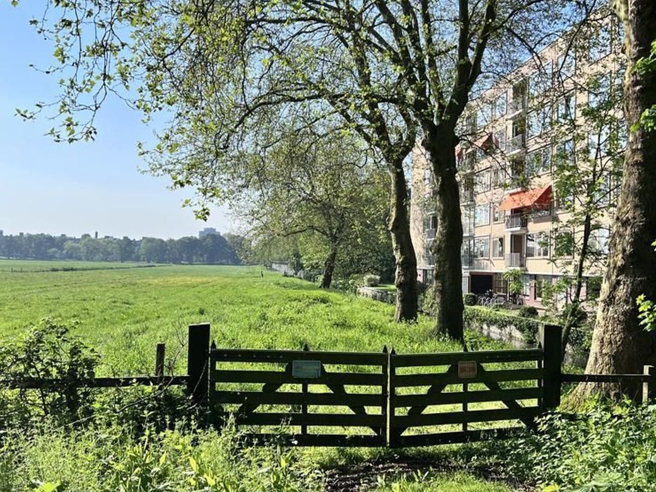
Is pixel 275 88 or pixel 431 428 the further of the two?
pixel 275 88

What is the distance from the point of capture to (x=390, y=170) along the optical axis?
20.1 metres

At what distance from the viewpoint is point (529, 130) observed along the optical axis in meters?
15.9

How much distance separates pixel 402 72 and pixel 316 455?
7517 mm

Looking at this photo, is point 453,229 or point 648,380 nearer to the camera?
point 648,380

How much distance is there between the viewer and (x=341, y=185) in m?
26.1

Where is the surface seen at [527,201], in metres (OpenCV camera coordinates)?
(14.70, -3.33, 40.29)

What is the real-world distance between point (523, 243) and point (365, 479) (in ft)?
143

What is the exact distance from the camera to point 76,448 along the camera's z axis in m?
4.58

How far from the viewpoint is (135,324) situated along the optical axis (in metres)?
23.4

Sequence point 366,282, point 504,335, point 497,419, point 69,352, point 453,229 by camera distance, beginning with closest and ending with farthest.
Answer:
point 69,352
point 497,419
point 453,229
point 504,335
point 366,282

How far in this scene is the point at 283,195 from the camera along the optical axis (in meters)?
26.9

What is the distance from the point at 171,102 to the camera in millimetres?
8481

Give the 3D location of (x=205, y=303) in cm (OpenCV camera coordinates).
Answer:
(-735, 344, 3214)

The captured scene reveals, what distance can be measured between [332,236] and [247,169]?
2705 cm

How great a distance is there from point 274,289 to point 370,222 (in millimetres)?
9280

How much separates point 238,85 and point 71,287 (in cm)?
4740

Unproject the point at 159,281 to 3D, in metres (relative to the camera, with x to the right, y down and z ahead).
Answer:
(-20.85, 4.34, 65.65)

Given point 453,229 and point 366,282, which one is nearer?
point 453,229

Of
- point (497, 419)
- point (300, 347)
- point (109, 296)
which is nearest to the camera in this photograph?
point (497, 419)

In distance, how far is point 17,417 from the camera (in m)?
5.44

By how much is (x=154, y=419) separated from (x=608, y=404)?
530 centimetres

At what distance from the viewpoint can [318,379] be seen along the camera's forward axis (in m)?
6.87
